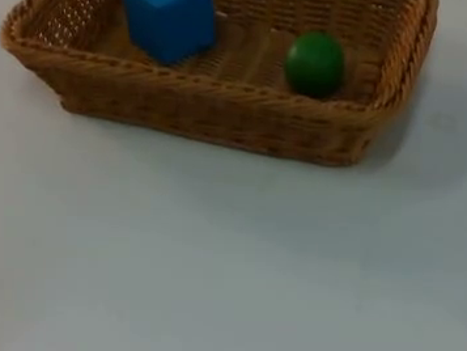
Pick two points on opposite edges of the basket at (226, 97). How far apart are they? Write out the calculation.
Real size: about 29.9 cm
Opposite edges: (10, 14), (416, 77)
Apparent size = sqrt((416 - 10)^2 + (77 - 14)^2) = 411 px
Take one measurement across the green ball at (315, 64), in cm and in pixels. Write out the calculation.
Real size: about 4.3 cm
Opposite edges: (285, 64), (344, 64)
Apparent size = 344 - 285 = 59 px
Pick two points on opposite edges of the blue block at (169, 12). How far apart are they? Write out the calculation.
Real size: about 6.9 cm
Opposite edges: (127, 21), (211, 5)
Apparent size = sqrt((211 - 127)^2 + (21 - 5)^2) = 86 px
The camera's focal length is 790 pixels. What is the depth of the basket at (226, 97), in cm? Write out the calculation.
Distance = focal length * real size / apparent size = 790 * 29.9 / 411 = 57.5 cm
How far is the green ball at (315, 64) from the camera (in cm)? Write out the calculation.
Distance = focal length * real size / apparent size = 790 * 4.3 / 59 = 57.6 cm
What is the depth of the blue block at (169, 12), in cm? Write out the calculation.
Distance = focal length * real size / apparent size = 790 * 6.9 / 86 = 63.4 cm
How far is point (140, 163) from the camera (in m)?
0.58
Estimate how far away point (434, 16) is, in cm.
59.5
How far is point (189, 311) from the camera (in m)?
0.49
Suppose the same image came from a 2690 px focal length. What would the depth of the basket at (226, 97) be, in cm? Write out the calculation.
Distance = focal length * real size / apparent size = 2690 * 29.9 / 411 = 195.7 cm
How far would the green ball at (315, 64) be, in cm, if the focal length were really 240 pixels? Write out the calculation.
Distance = focal length * real size / apparent size = 240 * 4.3 / 59 = 17.5 cm
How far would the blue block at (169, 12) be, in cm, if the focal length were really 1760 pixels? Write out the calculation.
Distance = focal length * real size / apparent size = 1760 * 6.9 / 86 = 141.2 cm
